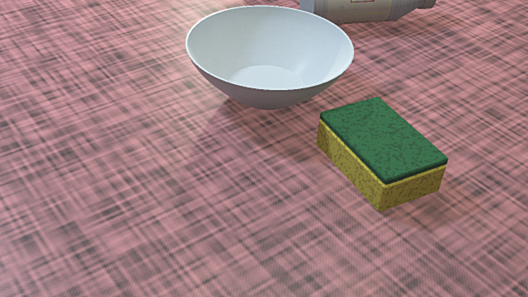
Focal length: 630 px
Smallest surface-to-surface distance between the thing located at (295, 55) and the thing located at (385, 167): 0.017 m
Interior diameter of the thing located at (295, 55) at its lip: 0.140 m
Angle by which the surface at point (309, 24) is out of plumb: 29 deg
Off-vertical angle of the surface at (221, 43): 42 deg
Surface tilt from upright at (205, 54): 41 deg
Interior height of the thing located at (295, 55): 0.043 m
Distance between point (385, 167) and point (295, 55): 0.182 m
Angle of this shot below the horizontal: 39 deg
